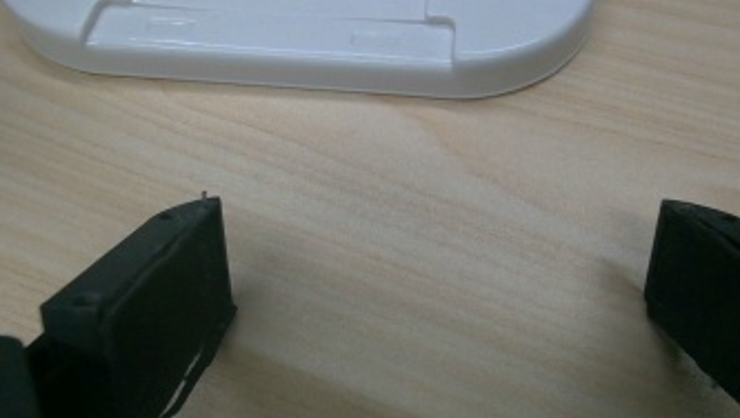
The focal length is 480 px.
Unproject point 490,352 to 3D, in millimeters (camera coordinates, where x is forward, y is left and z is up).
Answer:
(95, -24, -28)

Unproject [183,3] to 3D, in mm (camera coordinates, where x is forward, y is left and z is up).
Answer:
(129, 50, 55)

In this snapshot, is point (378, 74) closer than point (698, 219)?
No

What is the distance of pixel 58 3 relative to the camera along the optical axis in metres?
0.126

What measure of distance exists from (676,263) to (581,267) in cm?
2.6

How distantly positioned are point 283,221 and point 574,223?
0.065 meters

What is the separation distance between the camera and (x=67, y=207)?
115 millimetres

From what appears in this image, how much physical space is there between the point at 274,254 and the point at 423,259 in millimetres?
32

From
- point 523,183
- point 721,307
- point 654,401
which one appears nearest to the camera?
point 721,307

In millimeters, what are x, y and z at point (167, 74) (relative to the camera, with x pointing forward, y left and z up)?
(127, 53, 35)

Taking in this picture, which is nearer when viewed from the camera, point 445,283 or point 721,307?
point 721,307

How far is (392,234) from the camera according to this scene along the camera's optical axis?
107 mm

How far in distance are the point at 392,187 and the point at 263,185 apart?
0.030 metres

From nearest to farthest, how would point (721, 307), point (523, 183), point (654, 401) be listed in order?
point (721, 307) < point (654, 401) < point (523, 183)

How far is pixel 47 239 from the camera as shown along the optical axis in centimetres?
11.1

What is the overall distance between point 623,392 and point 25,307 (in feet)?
0.400

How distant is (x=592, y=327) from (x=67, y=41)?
0.141 m

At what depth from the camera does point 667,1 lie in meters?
0.134

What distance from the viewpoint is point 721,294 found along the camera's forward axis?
68 mm

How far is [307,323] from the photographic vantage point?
0.328 feet

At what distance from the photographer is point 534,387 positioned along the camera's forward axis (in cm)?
9.2

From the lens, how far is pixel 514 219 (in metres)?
0.107

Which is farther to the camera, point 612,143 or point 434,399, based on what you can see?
point 612,143
